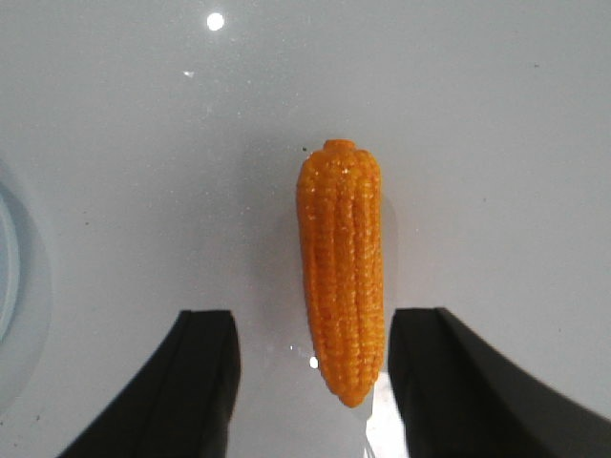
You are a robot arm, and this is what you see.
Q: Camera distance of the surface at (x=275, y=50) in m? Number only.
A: 0.297
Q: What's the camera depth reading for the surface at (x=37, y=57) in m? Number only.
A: 0.309
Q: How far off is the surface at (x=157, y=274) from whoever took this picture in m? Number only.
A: 0.289
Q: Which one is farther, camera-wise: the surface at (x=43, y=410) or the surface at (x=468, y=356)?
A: surface at (x=43, y=410)
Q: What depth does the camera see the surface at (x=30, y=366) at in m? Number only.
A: 0.289
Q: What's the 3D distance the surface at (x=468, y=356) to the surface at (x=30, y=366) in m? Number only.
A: 0.287
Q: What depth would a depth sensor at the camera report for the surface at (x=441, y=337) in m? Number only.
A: 0.103
